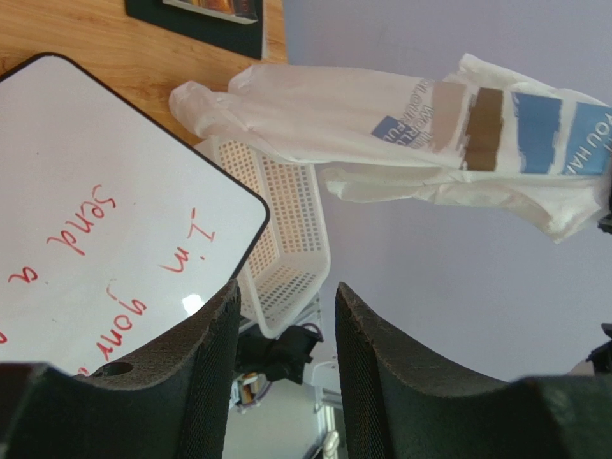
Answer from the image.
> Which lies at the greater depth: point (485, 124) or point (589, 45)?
point (589, 45)
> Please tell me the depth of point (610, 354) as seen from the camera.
~46 cm
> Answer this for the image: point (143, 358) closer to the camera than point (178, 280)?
yes
